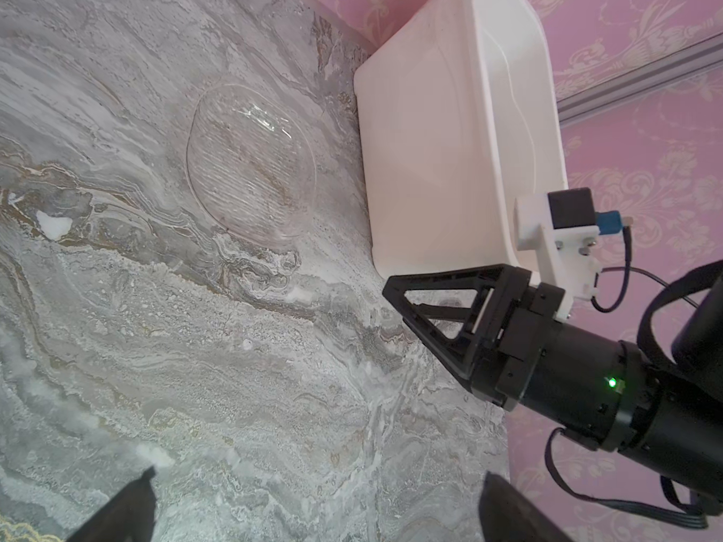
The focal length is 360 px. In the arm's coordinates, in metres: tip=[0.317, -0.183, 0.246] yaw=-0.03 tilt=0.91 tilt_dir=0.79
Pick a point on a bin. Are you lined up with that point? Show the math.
Bin: at (448, 141)
Spot straight below the gripper: (106, 401)
Gap right in the image ≈ 0.270 m
Gap up in the image ≈ 0.234 m
Image right, in the arm's axes = (cos(yaw), sin(yaw)) = (cos(-0.03), sin(-0.03)) = (1.000, -0.030)
Image up, in the arm's axes = (-sin(yaw), cos(yaw)) = (0.030, 1.000)
Move = gap right × image right + gap up × image up = 0.270 × (1.000, -0.030) + 0.234 × (0.030, 1.000) = (0.277, 0.226) m
Target = tip + move = (0.317, -0.183) + (0.277, 0.226) = (0.594, 0.043) m
Length of the move = √(0.277² + 0.226²) = 0.357 m
Lined up (within 0.02 m)? 0.357 ≥ 0.02, so no
